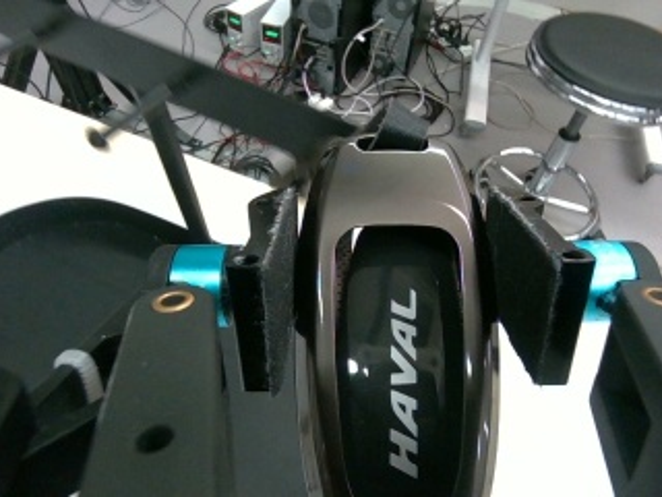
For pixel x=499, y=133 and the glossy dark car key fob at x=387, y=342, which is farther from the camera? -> pixel x=499, y=133
